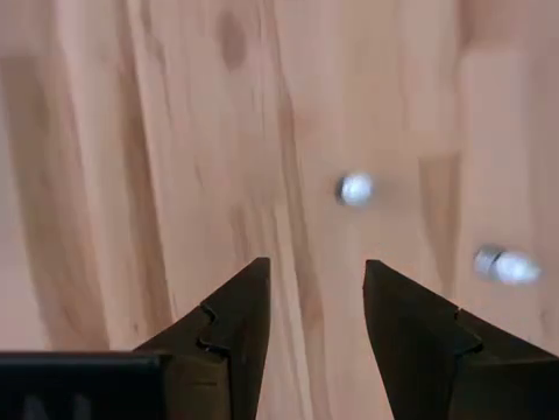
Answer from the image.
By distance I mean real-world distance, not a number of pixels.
How far is the point at <546, 81> located from the point at <318, 186>?
Answer:
It comes to 186mm.
Quick one: depth of the point at <546, 81>?
Answer:
It's about 269mm away.
Checking: how far is the point at <284, 138> from my camera right now?
Answer:
I'd estimate 261mm.
Quick check: how far is the point at <188, 92> from the point at <284, 138>?
Answer:
Just about 72mm.
What's the depth of the point at <494, 102> in this frame?
Answer:
About 268mm.
Not the pixel distance, the real one: how far is the point at <191, 19> from the point at <494, 102>?
Answer:
That's roughly 221mm.
Tell me the distance from the viewpoint to the point at <0, 257>.
Answer:
Roughly 253mm.
